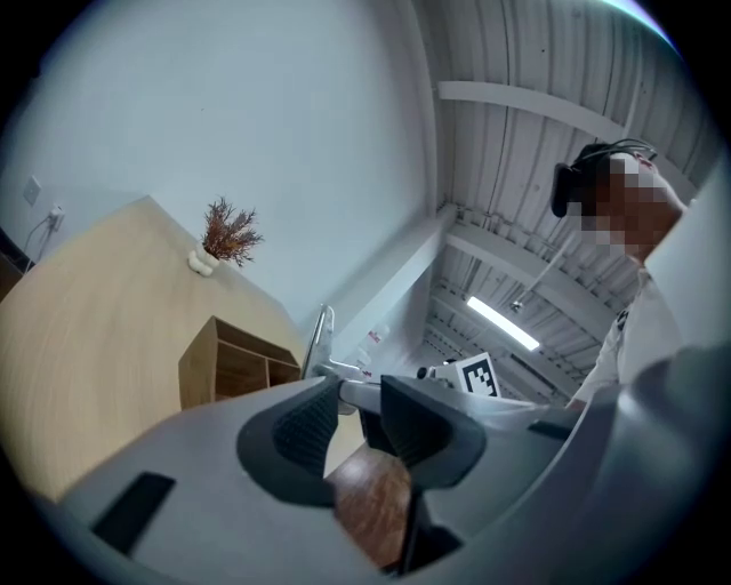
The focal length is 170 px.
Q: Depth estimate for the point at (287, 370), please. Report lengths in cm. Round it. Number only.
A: 31
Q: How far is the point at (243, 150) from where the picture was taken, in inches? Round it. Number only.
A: 21
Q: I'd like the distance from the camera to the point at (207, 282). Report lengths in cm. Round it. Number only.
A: 45
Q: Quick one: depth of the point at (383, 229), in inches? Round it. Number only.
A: 58
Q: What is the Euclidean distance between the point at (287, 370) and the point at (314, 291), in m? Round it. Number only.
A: 1.06
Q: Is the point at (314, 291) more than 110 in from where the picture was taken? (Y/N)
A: N.
